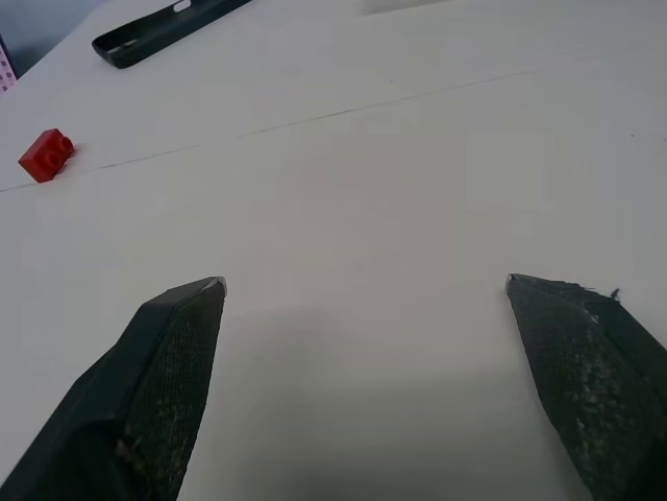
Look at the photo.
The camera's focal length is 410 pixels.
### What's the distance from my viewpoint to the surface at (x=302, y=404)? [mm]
102

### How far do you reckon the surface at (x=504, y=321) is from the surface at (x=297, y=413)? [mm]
58

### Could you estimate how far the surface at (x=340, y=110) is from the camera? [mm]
217

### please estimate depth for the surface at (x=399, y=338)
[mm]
112

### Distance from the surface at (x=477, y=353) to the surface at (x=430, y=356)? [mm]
12

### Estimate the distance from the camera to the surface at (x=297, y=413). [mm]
101

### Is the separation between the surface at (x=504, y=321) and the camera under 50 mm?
No.

